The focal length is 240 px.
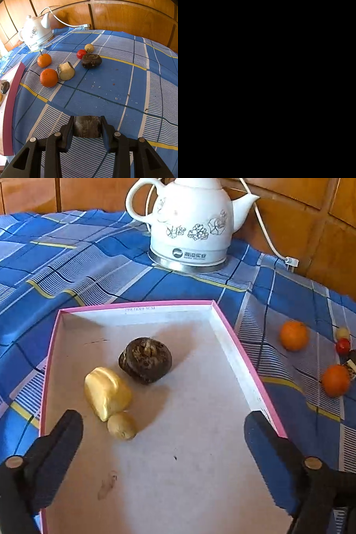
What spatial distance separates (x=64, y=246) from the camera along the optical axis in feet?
1.360

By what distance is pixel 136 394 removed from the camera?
0.215 meters

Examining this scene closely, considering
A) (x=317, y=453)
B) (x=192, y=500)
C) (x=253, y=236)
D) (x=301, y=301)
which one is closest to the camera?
(x=192, y=500)

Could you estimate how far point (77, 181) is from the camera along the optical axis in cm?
52.2

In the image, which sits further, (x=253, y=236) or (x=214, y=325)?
(x=253, y=236)

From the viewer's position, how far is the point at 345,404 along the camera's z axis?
0.243m

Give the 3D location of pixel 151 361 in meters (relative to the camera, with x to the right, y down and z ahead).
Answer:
(-0.024, 0.006, 0.214)

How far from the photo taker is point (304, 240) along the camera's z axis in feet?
1.451

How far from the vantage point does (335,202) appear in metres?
0.348

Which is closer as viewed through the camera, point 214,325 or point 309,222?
point 214,325

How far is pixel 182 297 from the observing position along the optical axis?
1.090 feet

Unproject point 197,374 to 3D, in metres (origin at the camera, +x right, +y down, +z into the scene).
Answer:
(0.020, 0.019, 0.239)

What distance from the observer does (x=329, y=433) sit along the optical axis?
212 millimetres

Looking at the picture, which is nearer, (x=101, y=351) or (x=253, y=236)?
(x=101, y=351)

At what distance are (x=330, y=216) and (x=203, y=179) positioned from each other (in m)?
0.303

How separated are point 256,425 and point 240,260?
1.451 ft

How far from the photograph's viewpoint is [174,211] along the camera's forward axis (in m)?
0.326

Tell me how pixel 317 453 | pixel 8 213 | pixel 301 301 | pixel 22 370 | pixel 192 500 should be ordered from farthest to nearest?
1. pixel 8 213
2. pixel 301 301
3. pixel 22 370
4. pixel 317 453
5. pixel 192 500

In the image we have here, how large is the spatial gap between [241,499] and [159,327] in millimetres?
202

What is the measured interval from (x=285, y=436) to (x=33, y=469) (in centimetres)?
17.3

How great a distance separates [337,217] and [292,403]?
0.444m

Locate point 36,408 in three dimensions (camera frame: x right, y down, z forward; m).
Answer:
(-0.127, 0.049, 0.188)

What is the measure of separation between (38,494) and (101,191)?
714 mm
